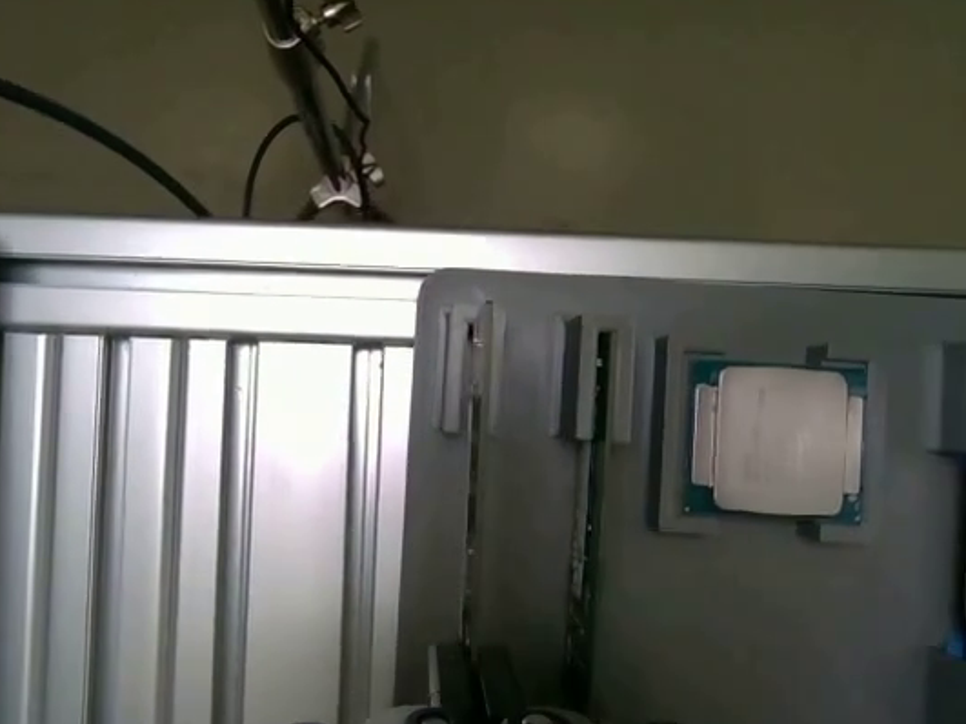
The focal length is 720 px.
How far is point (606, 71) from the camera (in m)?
1.105
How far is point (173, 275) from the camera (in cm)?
22.9
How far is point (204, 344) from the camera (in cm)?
22.7
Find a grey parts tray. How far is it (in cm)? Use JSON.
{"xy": [774, 633], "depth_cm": 21.5}
